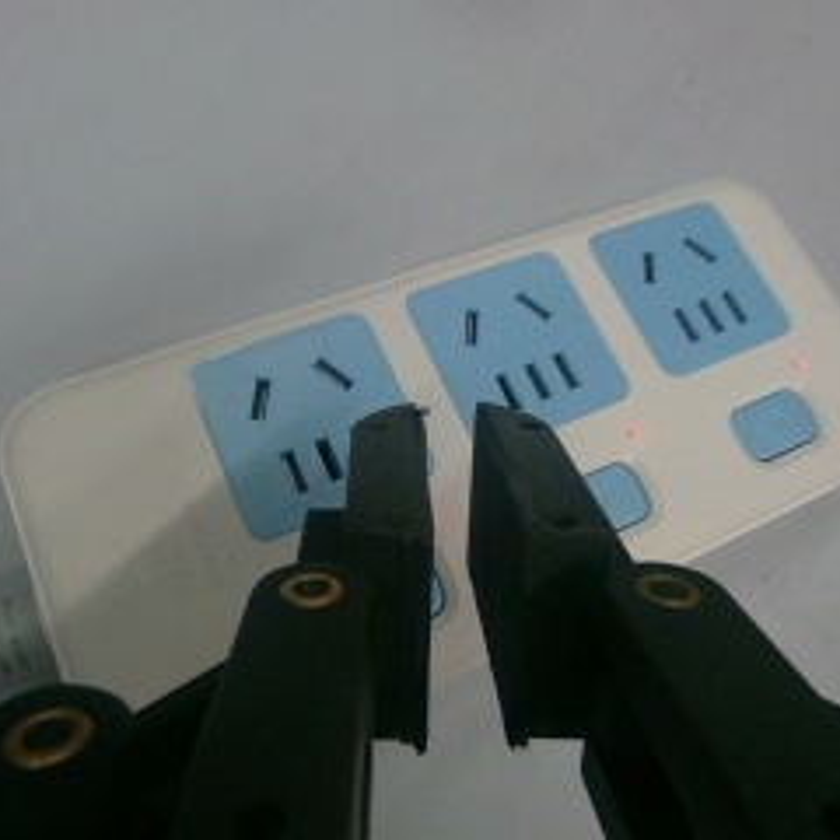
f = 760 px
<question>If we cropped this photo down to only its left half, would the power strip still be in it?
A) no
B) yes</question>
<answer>A</answer>
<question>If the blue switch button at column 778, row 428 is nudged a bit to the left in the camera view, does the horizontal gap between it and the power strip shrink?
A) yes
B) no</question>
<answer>A</answer>
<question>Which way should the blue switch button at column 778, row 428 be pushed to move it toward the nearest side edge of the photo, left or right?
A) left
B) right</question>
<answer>B</answer>
